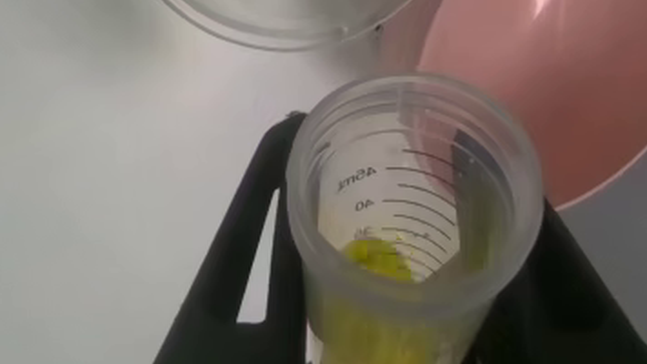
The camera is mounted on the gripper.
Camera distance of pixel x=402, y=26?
The depth at pixel x=402, y=26 is 221 millimeters.
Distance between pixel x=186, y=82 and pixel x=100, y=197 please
The distance from pixel x=186, y=82 to pixel x=100, y=197 is 63 millimeters.
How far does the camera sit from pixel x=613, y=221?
Looking through the camera, pixel x=613, y=221 is about 567 millimeters away.
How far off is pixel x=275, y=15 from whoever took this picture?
The range from the camera to pixel x=275, y=15 is 238 millimeters.
